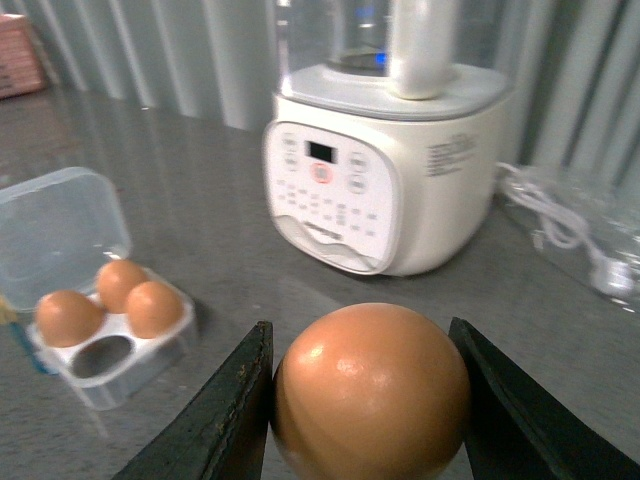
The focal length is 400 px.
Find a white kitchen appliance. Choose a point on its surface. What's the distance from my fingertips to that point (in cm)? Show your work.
Where the fingertips would meet: pixel (351, 334), depth ~ 10.0 cm
White kitchen appliance: pixel (383, 137), depth ~ 29.8 cm
Ahead = object depth - fingertip depth = 29.8 - 10.0 = 19.8 cm
Right of the fingertips ~ 3.9 cm
Down from the fingertips ~ -10.3 cm
Distance = sqrt(ahead**2 + right**2 + down**2) = sqrt(19.8**2 + 3.9**2 + (-10.3)**2) = 22.7 cm
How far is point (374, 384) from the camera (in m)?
0.075
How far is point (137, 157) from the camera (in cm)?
72.9
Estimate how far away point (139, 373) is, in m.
0.300
